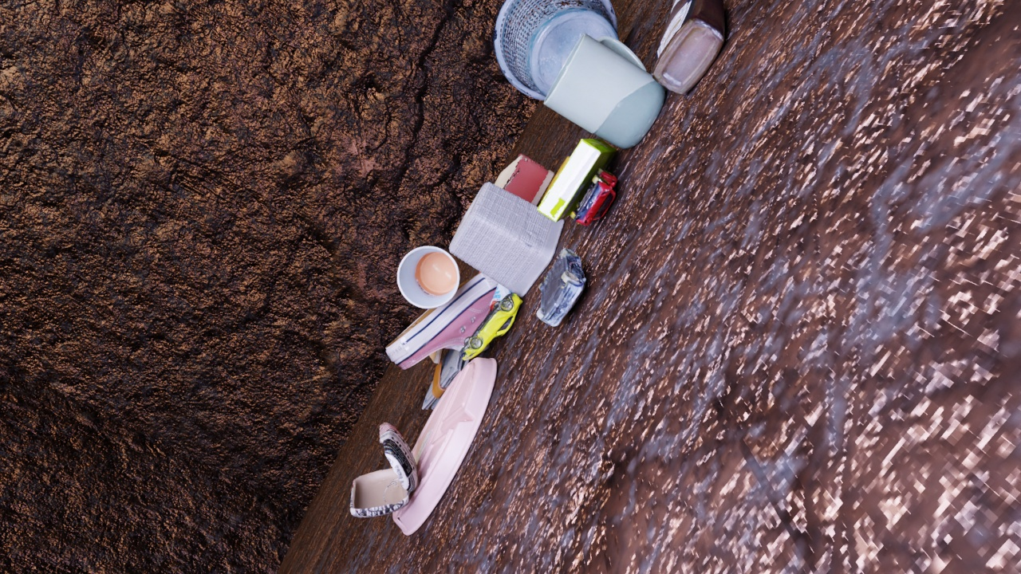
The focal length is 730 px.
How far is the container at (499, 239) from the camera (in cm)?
93.4
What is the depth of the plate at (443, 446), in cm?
87.6
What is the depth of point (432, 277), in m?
0.929
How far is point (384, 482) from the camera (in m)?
0.772
